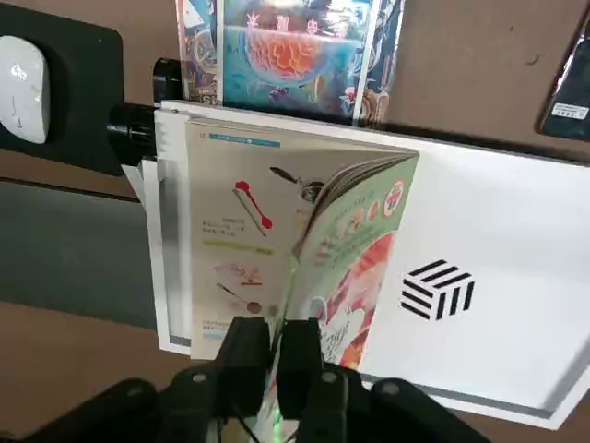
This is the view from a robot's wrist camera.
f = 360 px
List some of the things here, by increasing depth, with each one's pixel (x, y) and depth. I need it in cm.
1. white box: [513, 344], 33.0 cm
2. colorful illustrated book: [329, 60], 33.4 cm
3. colorful illustrated book: [196, 19], 34.2 cm
4. white computer mouse: [24, 72], 37.3 cm
5. black mouse pad: [85, 61], 37.9 cm

